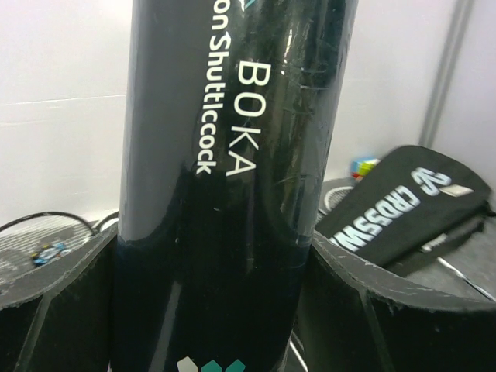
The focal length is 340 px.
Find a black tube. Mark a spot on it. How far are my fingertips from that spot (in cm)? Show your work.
Where the fingertips would meet: pixel (209, 229), depth ≈ 14.9 cm
Black tube: pixel (239, 60), depth ≈ 7.5 cm
Forward = object depth − fingertip depth = 7.5 − 14.9 = -7.4 cm
Right of the fingertips ≈ 0.8 cm
Down from the fingertips ≈ -4.7 cm
Straight-line distance = √(forward² + right² + down²) = √((-7.4)² + 0.8² + (-4.7)²) = 8.8 cm
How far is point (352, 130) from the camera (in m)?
0.827
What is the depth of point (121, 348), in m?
0.104
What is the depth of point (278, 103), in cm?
7.8
